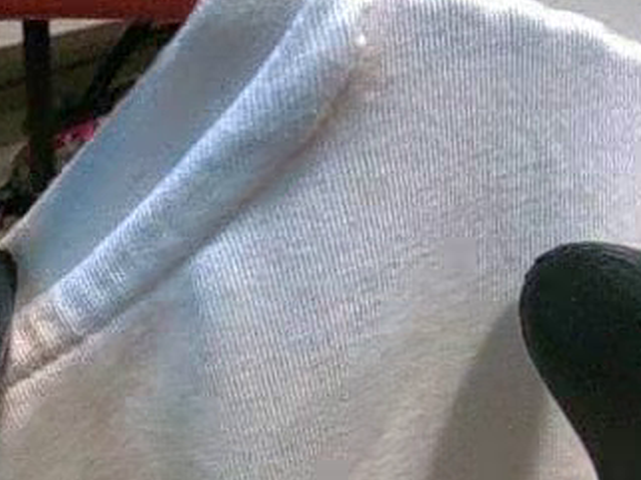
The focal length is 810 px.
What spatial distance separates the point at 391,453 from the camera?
0.394 feet

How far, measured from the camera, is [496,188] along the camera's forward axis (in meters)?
0.116

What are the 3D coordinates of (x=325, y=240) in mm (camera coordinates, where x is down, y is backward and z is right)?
(0, -106, 0)

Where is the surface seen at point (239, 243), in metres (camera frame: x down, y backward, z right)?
(0.000, -0.103, -0.010)

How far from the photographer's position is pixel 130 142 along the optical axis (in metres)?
0.101

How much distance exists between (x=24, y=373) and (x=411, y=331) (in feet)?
0.171

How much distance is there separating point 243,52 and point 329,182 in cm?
2.0

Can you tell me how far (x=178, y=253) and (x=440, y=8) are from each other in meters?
0.046

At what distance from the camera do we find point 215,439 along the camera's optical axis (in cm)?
10.6

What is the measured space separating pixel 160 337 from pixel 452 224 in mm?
43

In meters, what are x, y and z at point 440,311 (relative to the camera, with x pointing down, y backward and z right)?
(0.010, -0.117, 0.017)

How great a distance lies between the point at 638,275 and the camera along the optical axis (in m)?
0.090

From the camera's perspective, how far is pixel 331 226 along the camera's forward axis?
10.6cm

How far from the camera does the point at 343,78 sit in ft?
0.326

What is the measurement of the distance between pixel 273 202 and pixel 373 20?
26mm

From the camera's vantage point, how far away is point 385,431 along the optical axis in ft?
0.388

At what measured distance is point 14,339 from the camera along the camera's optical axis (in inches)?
3.53

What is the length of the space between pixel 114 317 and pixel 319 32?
4.4cm
